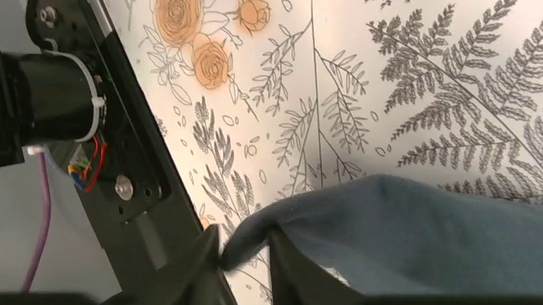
How far must the arm move sideways so the gripper is aligned with the blue cloth at x=397, y=235, in centimeters?

My estimate is 7.1 centimetres right.

Hey, is the hand aimed at the floral-patterned table cloth at x=294, y=75 to within about 2 centimetres? Yes or no?

no

Along the approach vector, what's the offset from the TCP to the floral-patterned table cloth at x=294, y=75, in centimeters?

The floral-patterned table cloth at x=294, y=75: 8.2 centimetres.

